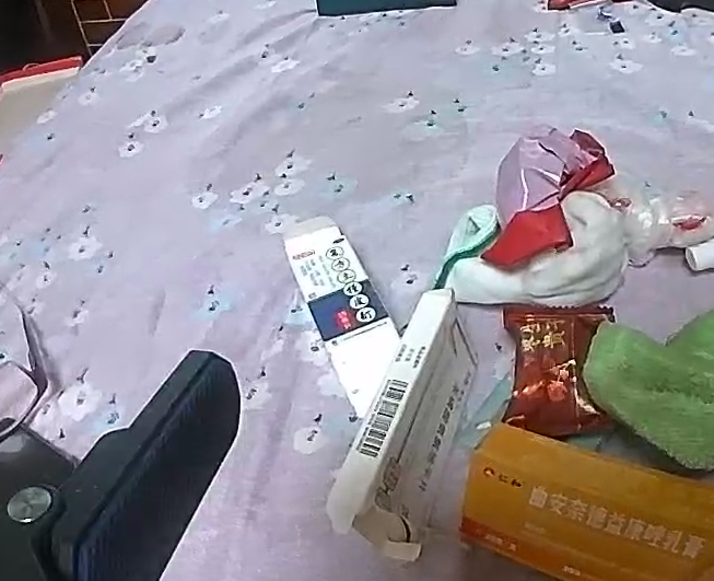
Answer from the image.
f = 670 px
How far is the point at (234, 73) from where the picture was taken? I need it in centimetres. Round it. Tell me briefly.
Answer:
Relative to the camera, the point at (234, 73) sits at a depth of 60 centimetres.
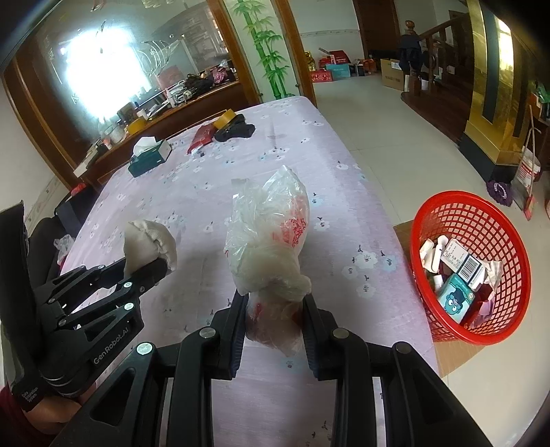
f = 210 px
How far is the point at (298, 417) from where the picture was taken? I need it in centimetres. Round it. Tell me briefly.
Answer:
Relative to the camera, the point at (298, 417) sits at a depth of 15 centimetres.
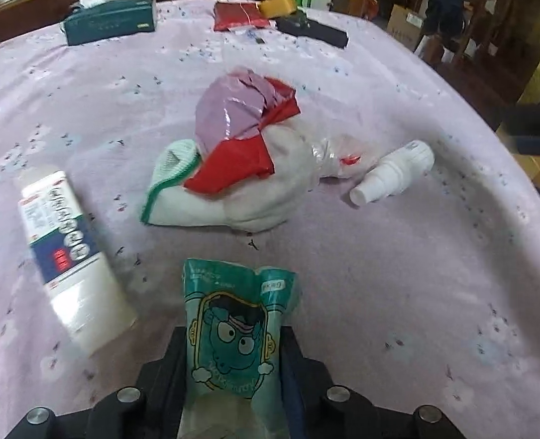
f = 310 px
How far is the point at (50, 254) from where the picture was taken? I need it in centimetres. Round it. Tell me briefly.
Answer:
Relative to the camera, the point at (50, 254) sits at a depth of 13 centimetres.
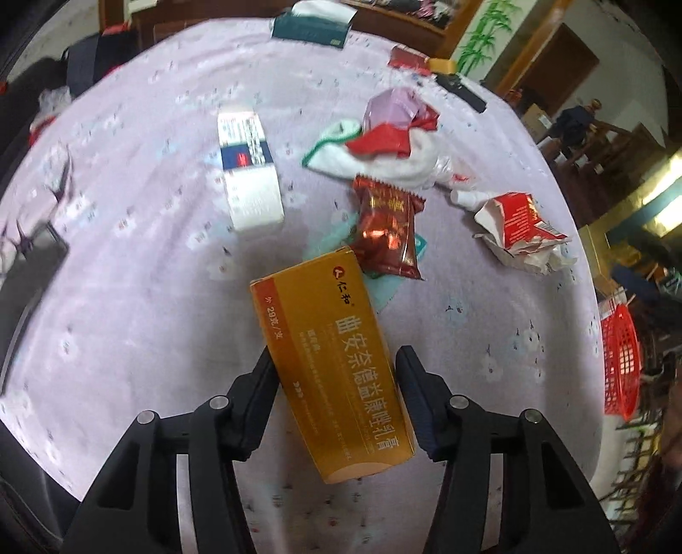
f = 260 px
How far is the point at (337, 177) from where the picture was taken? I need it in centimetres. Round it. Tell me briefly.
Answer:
Relative to the camera, the point at (337, 177) sits at a depth of 21 centimetres.
